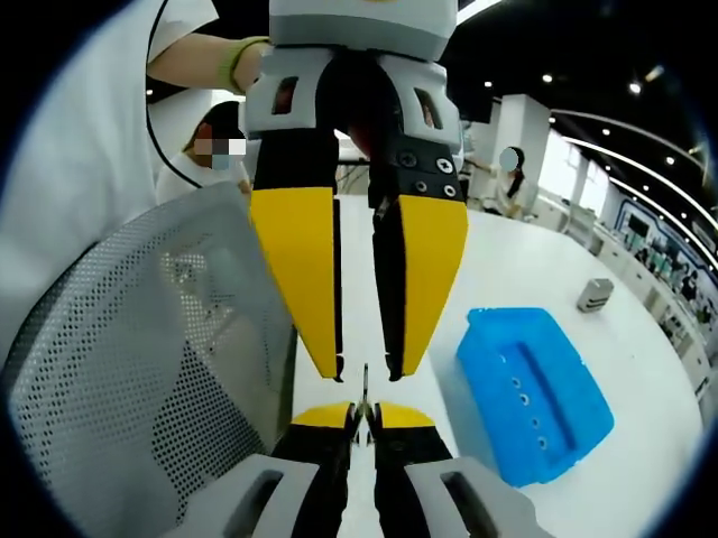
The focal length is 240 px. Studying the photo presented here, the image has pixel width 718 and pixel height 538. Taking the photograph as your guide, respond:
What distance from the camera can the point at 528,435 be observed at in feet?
0.341

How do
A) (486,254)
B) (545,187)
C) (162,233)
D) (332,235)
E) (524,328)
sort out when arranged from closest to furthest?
1. (332,235)
2. (162,233)
3. (524,328)
4. (486,254)
5. (545,187)

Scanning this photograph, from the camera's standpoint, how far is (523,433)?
0.110m

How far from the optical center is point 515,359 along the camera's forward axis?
217 mm

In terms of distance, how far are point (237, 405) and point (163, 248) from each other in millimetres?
131

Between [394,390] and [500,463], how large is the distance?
11.5 cm

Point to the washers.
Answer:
(524, 398)

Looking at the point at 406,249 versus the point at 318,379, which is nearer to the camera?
the point at 406,249

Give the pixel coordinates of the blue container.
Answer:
(567, 381)

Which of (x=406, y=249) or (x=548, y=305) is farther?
(x=548, y=305)

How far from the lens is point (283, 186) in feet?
0.171

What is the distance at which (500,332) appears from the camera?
0.721ft

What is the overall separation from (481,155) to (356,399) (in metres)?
4.979

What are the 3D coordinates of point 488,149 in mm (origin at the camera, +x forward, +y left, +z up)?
(3580, -2475, 2699)

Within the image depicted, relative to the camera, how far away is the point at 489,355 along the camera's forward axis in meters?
0.167

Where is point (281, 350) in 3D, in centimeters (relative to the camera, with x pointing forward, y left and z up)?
(21.9, 8.0, -6.2)

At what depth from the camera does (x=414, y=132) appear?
0.062 m

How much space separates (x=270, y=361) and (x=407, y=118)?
0.696 ft

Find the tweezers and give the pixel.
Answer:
[366,387]

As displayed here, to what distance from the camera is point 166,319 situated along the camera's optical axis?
12.0 centimetres
